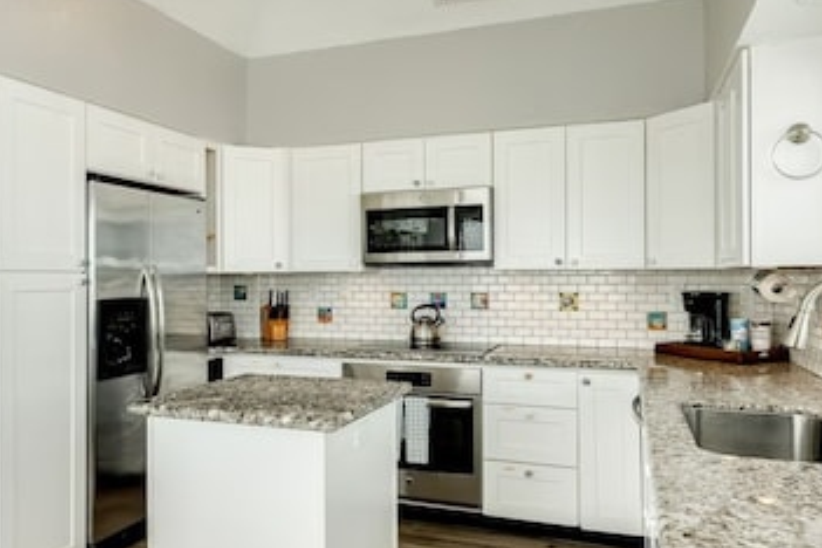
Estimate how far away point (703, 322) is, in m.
3.695
